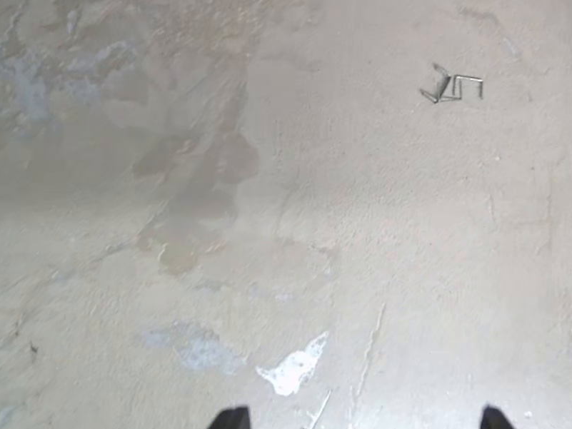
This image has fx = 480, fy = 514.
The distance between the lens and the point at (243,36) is 8 in.
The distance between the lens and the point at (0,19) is 8 in.
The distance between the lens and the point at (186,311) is 8 in.
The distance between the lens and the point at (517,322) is 8 in.
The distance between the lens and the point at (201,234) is 8 in.
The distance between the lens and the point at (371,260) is 8 in.
